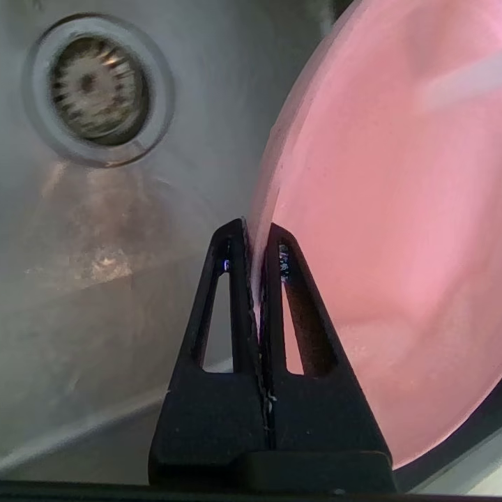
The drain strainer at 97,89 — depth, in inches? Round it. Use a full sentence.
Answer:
The z-distance from the camera to the drain strainer at 97,89 is 14 in.
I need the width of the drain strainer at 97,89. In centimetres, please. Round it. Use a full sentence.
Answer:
The width across the drain strainer at 97,89 works out to 8 cm.
